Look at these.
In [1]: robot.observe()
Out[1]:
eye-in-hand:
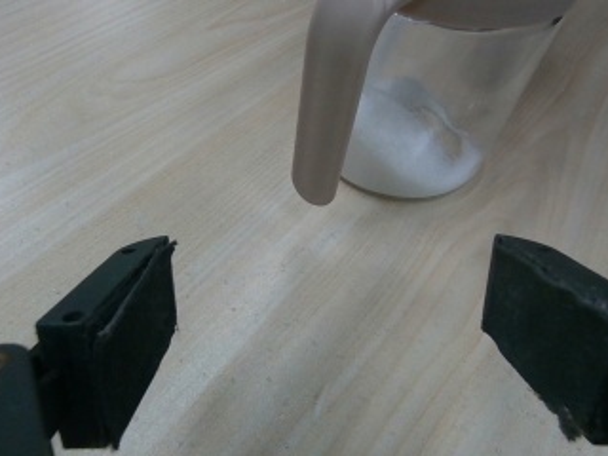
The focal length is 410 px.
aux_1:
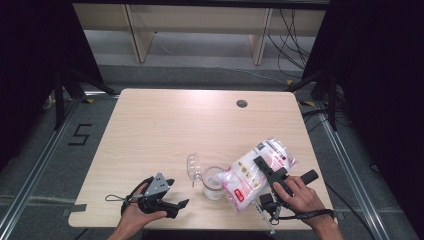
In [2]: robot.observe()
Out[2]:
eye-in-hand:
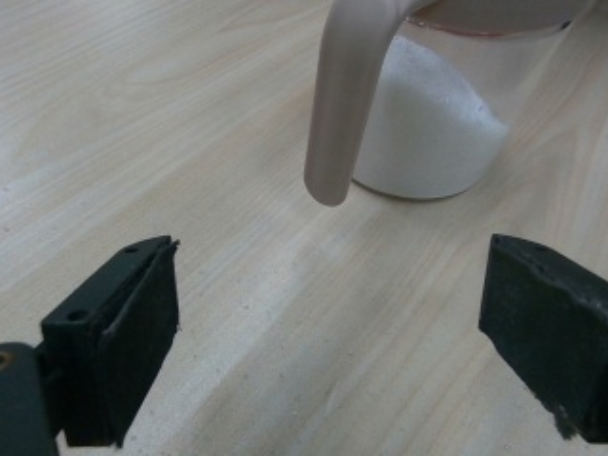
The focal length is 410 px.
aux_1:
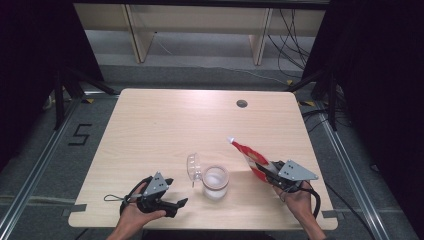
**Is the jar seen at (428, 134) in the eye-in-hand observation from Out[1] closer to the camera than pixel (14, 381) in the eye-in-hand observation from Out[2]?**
No

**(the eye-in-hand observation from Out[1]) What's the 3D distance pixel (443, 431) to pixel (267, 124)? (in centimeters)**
14.9 centimetres

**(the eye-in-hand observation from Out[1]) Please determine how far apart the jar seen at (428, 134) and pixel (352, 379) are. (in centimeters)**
9.1 centimetres

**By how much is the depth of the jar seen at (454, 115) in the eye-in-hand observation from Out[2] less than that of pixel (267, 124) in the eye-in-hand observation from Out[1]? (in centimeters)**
5.3 centimetres

